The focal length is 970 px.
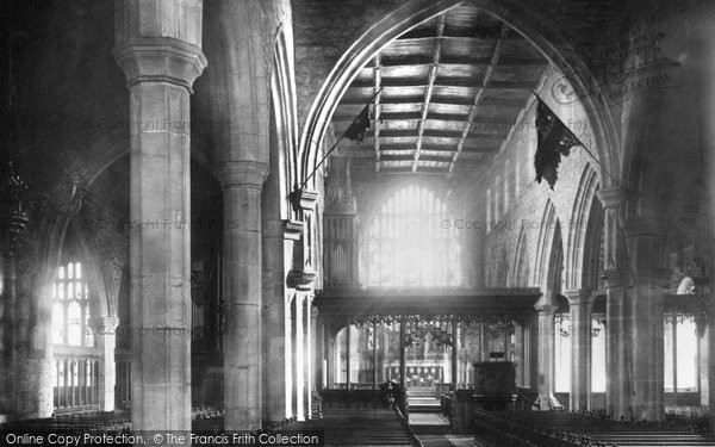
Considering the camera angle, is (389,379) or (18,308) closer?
(18,308)

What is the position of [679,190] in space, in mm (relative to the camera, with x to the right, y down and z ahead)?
(6568, -680, 19734)

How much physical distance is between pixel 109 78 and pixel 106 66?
0.44 meters

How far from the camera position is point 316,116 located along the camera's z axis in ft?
65.5

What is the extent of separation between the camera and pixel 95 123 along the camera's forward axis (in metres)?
18.9

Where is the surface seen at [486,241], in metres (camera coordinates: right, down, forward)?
(5.71, 0.79, 42.75)

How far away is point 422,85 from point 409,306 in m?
6.75

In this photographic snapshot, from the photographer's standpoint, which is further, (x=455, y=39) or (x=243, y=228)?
(x=455, y=39)

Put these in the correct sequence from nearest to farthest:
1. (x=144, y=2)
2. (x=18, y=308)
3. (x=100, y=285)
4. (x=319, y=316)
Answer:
1. (x=144, y=2)
2. (x=18, y=308)
3. (x=100, y=285)
4. (x=319, y=316)

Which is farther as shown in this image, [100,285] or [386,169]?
[386,169]

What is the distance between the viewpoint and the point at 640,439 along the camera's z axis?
12.9 m

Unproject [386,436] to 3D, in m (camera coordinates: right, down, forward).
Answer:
(0.40, 2.91, 13.22)

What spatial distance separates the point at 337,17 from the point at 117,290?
961 cm

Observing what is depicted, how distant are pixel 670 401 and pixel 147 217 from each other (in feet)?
81.9

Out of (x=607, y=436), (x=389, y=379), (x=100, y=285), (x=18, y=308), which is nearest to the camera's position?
(x=607, y=436)

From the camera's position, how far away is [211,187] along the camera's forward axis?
24.1 metres

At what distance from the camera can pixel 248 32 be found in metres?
13.5

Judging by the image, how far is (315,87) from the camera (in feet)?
65.4

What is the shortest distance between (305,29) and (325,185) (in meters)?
17.0

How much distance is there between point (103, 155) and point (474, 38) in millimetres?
10167

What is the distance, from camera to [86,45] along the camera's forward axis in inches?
638

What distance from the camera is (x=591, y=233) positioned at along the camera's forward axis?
26.0 m

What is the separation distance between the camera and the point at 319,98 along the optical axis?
785 inches
